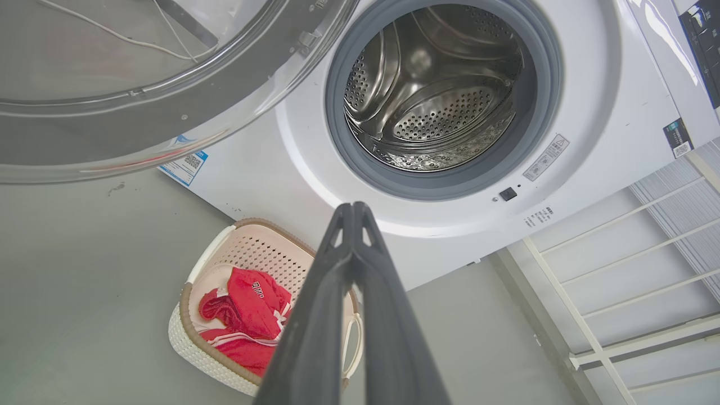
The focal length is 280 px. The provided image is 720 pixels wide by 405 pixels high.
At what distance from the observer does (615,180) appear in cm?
42.5

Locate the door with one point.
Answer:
[140,129]

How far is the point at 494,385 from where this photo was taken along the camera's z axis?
0.988 metres

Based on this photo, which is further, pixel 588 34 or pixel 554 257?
pixel 554 257

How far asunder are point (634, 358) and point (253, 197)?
7.526 ft

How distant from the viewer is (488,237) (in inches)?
20.90

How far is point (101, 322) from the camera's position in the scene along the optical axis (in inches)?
15.69

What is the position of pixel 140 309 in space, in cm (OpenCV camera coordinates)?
(-35.8, 18.9, 44.1)

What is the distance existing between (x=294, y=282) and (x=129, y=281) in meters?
0.292

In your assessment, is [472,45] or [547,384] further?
[547,384]

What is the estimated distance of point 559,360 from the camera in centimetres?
156.2

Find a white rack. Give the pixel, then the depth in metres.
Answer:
(627, 298), 1.549 metres

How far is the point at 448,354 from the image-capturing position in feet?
2.988

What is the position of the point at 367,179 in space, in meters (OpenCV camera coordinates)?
(0.018, -0.029, 0.517)

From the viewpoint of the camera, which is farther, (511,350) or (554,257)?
(554,257)

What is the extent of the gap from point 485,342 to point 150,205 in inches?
49.20

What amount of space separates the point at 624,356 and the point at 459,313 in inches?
54.24

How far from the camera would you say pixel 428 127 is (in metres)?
0.835

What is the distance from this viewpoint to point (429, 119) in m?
0.822
